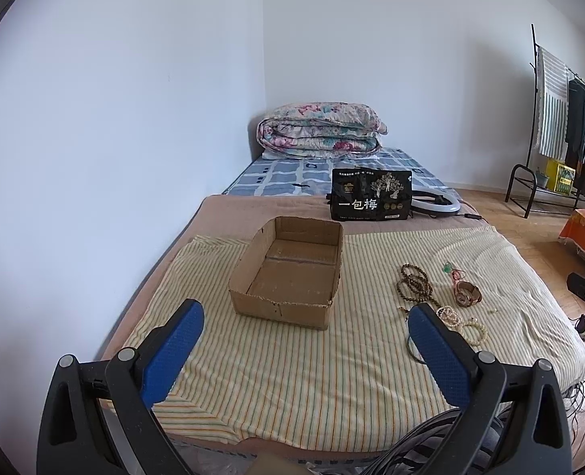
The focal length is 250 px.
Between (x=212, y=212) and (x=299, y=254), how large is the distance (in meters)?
0.36

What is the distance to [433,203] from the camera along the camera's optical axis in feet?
2.51

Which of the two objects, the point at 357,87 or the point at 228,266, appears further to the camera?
the point at 357,87

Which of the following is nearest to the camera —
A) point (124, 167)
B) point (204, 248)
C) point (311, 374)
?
point (311, 374)

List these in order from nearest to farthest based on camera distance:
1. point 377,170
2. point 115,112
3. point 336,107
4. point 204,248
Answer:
point 115,112 → point 204,248 → point 377,170 → point 336,107

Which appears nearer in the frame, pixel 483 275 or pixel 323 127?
pixel 483 275

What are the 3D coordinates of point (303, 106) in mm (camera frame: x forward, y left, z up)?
(1263, -54, 740)

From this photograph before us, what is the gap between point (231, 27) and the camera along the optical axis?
2.725 ft

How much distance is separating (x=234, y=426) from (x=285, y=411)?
0.07 metres

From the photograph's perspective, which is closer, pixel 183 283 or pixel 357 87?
pixel 183 283

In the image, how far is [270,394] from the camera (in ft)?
0.94

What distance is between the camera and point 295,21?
129.0cm

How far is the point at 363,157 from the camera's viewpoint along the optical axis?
4.476ft

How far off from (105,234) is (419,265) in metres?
0.66

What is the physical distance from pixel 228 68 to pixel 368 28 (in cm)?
118.9

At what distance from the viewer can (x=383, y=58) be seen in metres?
1.38

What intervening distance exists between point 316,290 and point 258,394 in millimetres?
223

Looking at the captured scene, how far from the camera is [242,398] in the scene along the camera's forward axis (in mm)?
280

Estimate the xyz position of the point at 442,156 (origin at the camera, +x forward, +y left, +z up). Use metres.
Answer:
(1.716, -1.251, 0.678)

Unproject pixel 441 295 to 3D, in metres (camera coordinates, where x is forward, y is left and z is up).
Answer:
(0.416, -0.292, -0.115)

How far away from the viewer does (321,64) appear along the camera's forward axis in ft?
4.81

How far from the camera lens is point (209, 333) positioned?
0.38 meters

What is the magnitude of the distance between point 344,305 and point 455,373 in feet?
1.22
